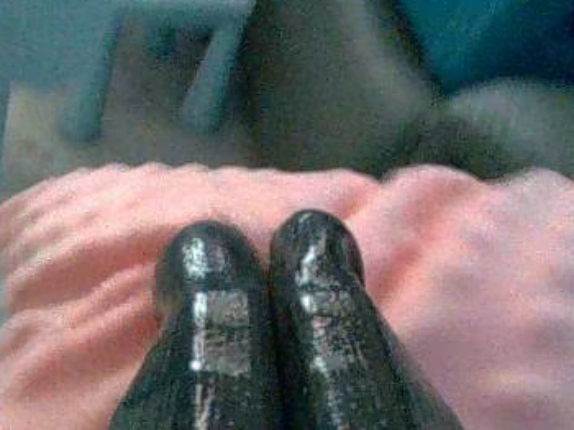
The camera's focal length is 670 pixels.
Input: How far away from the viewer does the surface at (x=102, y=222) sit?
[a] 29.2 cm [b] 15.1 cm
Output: b
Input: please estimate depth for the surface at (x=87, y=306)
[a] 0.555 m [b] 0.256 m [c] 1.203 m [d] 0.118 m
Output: d
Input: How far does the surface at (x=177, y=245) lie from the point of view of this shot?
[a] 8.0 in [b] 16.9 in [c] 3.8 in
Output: c
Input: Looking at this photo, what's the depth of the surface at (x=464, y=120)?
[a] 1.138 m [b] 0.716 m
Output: b
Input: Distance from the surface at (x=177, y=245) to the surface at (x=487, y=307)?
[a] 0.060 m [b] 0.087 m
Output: a
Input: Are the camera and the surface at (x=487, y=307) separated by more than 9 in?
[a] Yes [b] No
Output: b
